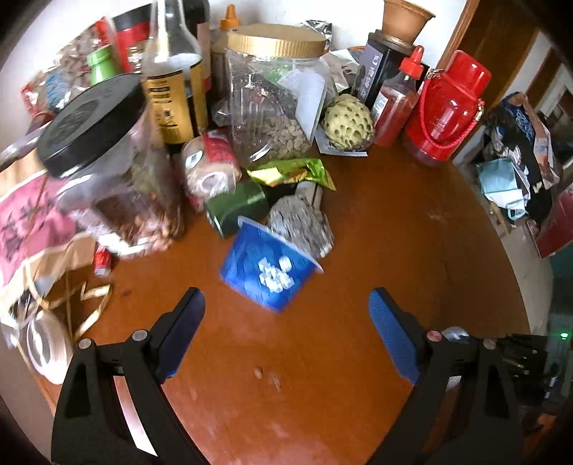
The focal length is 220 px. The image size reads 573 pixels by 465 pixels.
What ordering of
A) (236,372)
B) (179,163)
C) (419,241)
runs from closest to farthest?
(236,372), (179,163), (419,241)

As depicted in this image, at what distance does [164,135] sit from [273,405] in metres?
0.283

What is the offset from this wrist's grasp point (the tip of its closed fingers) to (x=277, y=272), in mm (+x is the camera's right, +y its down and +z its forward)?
(-6, -9, 3)

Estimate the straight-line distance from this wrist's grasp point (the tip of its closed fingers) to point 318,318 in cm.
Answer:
6.6

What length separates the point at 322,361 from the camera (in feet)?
0.522

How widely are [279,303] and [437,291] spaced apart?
7.29 inches

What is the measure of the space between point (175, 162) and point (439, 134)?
0.348 m

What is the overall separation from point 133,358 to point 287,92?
0.205m

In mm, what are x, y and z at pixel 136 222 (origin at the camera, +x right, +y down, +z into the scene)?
(-119, -7, 146)

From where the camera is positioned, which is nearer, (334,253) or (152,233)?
(152,233)

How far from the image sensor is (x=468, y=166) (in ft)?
3.903

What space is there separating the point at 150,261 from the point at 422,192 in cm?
33.8

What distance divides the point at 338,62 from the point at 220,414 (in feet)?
1.739

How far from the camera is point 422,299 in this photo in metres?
0.192

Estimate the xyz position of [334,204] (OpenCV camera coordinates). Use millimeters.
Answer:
(51, -29, 230)

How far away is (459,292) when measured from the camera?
0.654 ft

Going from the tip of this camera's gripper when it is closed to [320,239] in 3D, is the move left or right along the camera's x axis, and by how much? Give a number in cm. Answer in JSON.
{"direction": "right", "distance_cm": 2.5}

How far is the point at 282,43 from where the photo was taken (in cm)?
11.4

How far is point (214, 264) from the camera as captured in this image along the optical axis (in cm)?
18.5

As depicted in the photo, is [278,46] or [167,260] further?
[167,260]

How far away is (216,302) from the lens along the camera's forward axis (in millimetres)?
171

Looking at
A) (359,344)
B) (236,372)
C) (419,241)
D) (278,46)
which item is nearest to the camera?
(278,46)

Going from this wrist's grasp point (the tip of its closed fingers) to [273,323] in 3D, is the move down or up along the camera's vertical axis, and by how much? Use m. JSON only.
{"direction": "down", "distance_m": 0.041}

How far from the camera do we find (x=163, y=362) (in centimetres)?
6.1

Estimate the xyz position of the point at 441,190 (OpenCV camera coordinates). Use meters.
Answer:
(0.236, -0.062, 0.272)

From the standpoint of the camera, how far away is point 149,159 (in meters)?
0.123
